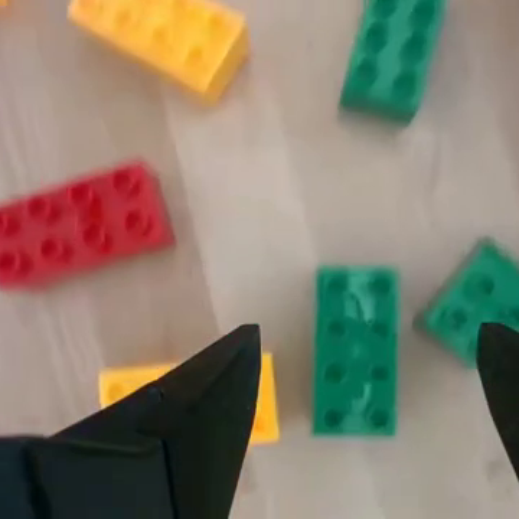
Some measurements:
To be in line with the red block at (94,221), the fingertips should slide nine centimetres left.
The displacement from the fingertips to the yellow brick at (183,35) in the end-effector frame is six centimetres left, seven centimetres up and ten centimetres forward.
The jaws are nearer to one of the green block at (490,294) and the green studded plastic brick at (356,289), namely the green studded plastic brick.
